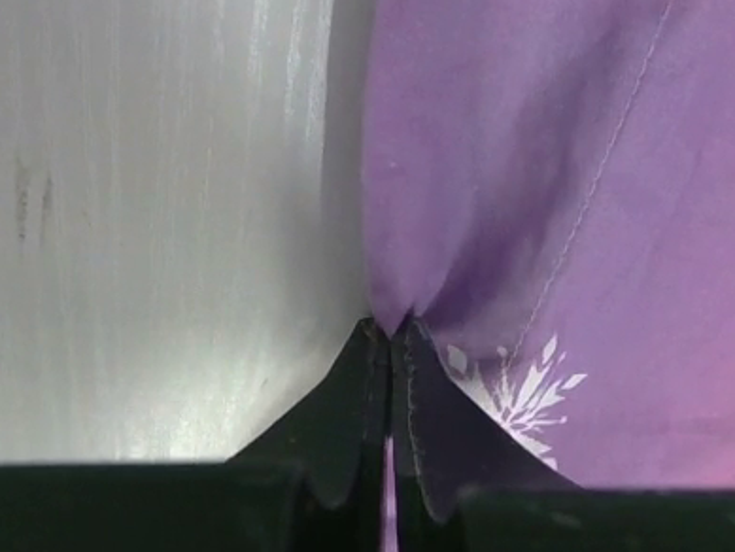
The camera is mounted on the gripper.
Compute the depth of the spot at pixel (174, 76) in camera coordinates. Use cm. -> 10.6cm
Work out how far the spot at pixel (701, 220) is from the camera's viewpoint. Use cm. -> 14.3cm
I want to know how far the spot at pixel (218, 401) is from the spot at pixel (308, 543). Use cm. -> 10.4cm
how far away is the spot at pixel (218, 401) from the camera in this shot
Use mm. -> 144mm
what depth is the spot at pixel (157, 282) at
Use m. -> 0.125m
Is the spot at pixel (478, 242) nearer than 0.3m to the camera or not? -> yes
